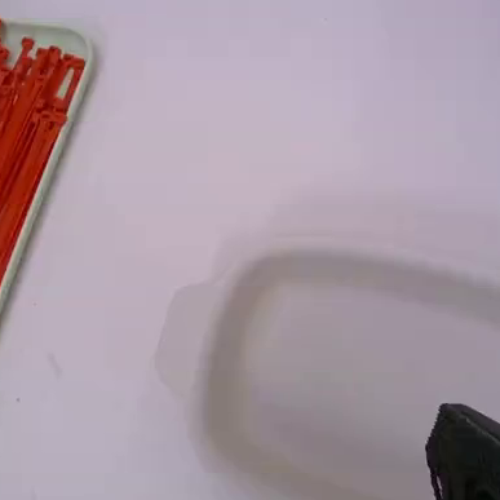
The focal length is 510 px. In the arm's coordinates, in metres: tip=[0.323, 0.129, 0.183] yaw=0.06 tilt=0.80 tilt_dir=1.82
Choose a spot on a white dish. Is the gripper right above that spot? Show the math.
White dish: pixel (220, 363)
Where the gripper would land: (268, 427)
Error right in the picture ≈ -0.024 m
Error up in the picture ≈ 0.035 m
Picture right, in the arm's axes = (cos(yaw), sin(yaw)) = (cos(0.06), sin(0.06)) = (0.998, 0.060)
Picture up, in the arm's axes = (-sin(yaw), cos(yaw)) = (-0.060, 0.998)
Move = error right * picture right + error up * picture up = -0.024 * (0.998, 0.060) + 0.035 * (-0.060, 0.998) = (-0.026, 0.033) m
Goal = tip + move = (0.323, 0.129) + (-0.026, 0.033) = (0.297, 0.162) m
Length of the move = sqrt((-0.026)^2 + 0.033^2) = 0.042 m
Lined up (within 0.02 m)? 0.042 >= 0.02, so no
